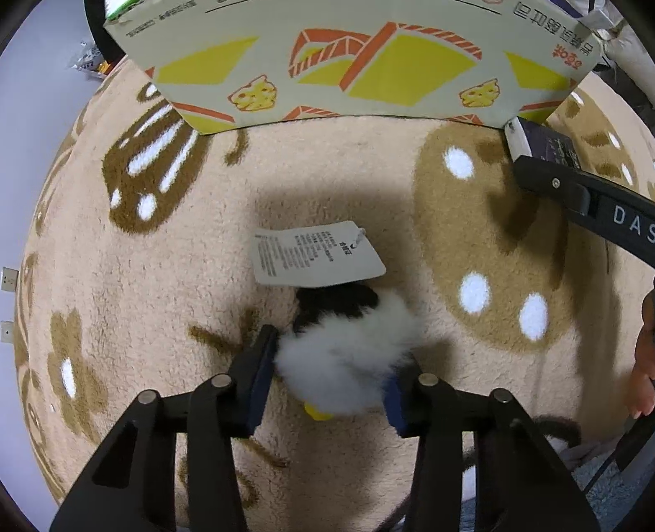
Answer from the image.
I'm trying to tell which is farther from the camera, the beige rug located at (118, 264) or the printed cardboard box located at (327, 54).
A: the printed cardboard box
B: the beige rug
Answer:
B: the beige rug
The spot at pixel (381, 414) is how far from the camera?
A: 28cm
B: 11cm
C: 18cm
Answer:
B: 11cm
Which of the spot at pixel (311, 73) and the spot at pixel (539, 227) is at the greater distance from the camera?
A: the spot at pixel (311, 73)
B: the spot at pixel (539, 227)
Answer:
B: the spot at pixel (539, 227)
